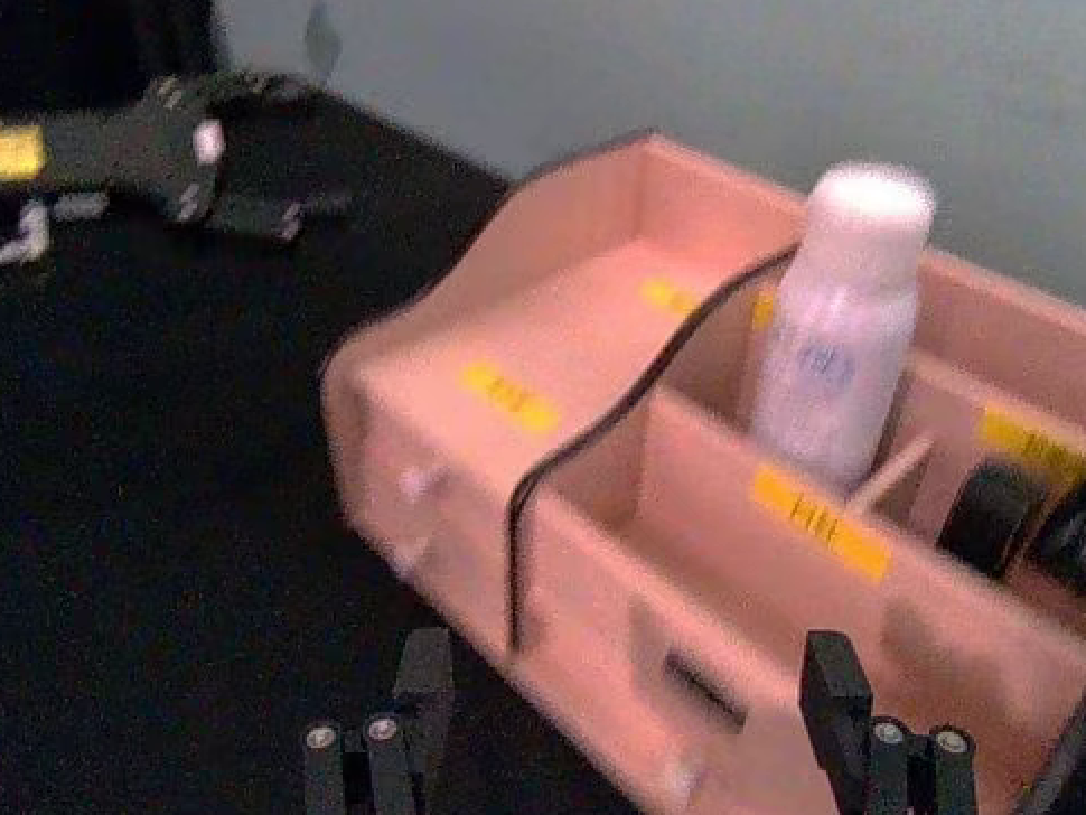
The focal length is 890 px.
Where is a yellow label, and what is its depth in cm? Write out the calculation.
Pixel: (775, 489)
Edges: (754, 477), (887, 568)
Size in pixels = √((887 - 754)² + (568 - 477)²) = 161 px
Physical size ≈ 5.0 cm
Distance from the camera = focal length × physical size / size in pixels = 890 × 5.0 / 161 = 27.6 cm
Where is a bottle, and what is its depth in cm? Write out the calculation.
Pixel: (840, 336)
Edges: (809, 473), (879, 163)
Size in pixels = √((879 - 809)² + (473 - 163)²) = 318 px
Physical size ≈ 10.1 cm
Distance from the camera = focal length × physical size / size in pixels = 890 × 10.1 / 318 = 28.3 cm
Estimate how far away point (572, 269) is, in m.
0.426
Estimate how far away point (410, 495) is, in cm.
34.1
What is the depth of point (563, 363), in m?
0.363
